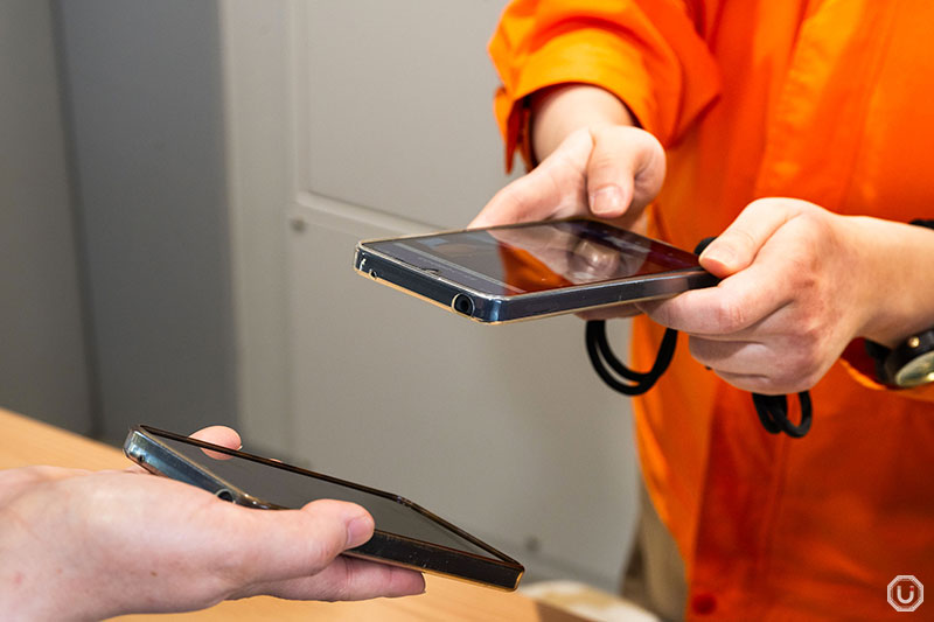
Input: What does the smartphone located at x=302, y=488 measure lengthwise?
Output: about 14.5 centimetres
